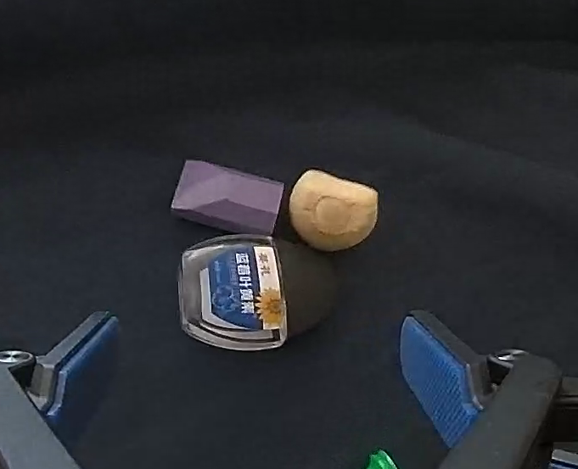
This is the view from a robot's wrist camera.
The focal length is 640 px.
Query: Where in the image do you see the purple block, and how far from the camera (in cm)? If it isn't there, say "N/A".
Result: x=227, y=193, 22 centimeters
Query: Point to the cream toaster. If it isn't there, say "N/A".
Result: N/A
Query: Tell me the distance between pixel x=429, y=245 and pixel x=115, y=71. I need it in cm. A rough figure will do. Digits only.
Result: 14
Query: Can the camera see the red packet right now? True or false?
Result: false
